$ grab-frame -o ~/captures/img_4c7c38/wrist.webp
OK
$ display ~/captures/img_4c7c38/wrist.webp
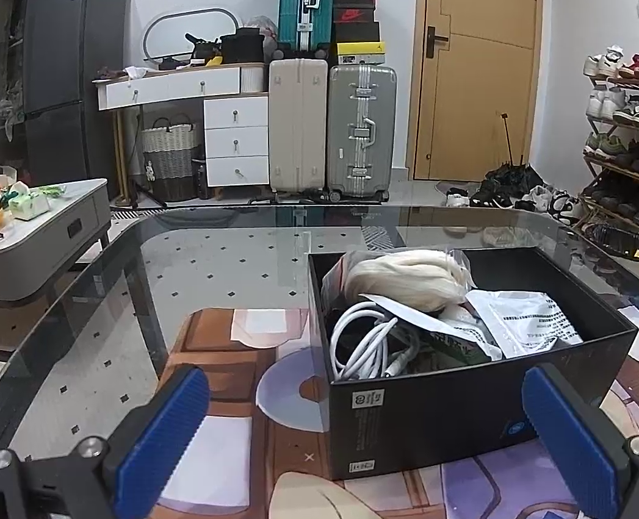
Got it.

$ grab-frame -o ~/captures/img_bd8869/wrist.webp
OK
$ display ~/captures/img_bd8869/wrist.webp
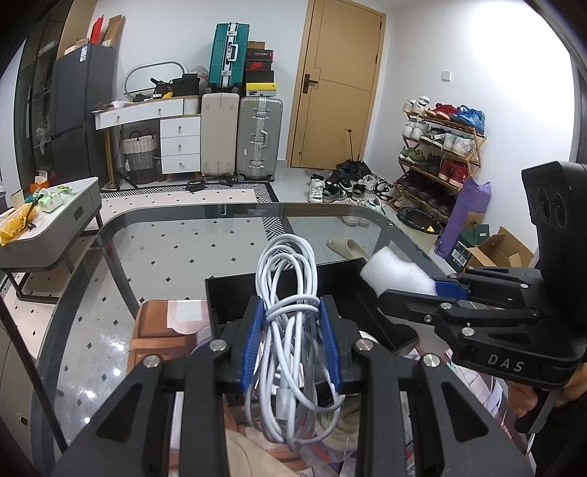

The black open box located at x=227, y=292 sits twenty centimetres from the camera.
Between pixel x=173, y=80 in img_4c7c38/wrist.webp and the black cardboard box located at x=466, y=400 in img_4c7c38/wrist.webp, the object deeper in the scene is pixel x=173, y=80 in img_4c7c38/wrist.webp.
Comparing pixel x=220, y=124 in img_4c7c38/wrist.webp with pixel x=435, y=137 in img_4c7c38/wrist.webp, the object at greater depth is pixel x=435, y=137 in img_4c7c38/wrist.webp.
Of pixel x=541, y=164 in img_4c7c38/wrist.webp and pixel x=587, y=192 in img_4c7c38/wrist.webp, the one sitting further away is pixel x=541, y=164 in img_4c7c38/wrist.webp.
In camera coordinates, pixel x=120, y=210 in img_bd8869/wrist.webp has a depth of one hundred twenty-seven centimetres.
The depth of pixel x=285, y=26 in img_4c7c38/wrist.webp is one hundred sixty-four centimetres.
